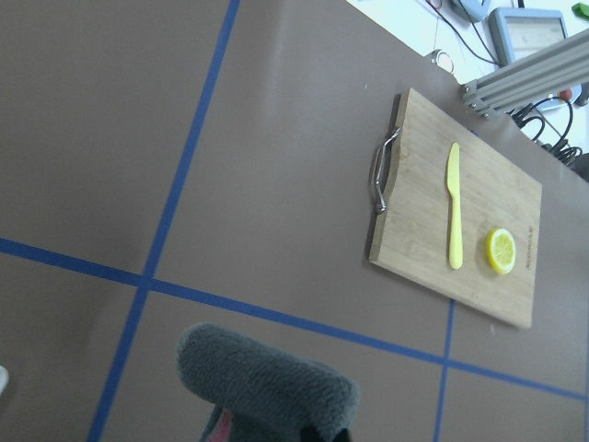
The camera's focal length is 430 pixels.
Q1. The spot at pixel x=150, y=373 is how far from the camera? No need to be exact.
A1. Somewhere near 36 cm.

Q2. please estimate depth for the spot at pixel x=343, y=36
No need to be exact.
A2. That's 53 cm.

Q3. is the spot at pixel x=413, y=45 further away than 100 cm from cam
A3. no

Q4. Is the gap between the camera and the spot at pixel x=231, y=312 smaller than 92 cm?
A4. yes

Q5. How far away from the viewer does the spot at pixel x=172, y=270 sit? No need to be exact.
A5. 38 cm.

Q6. How far off is the spot at pixel x=398, y=214 from whoever took this picture? No need to be exact.
A6. Maybe 52 cm.

Q7. From the camera, how far is the spot at pixel x=379, y=385? No need to be exact.
A7. About 49 cm from the camera.

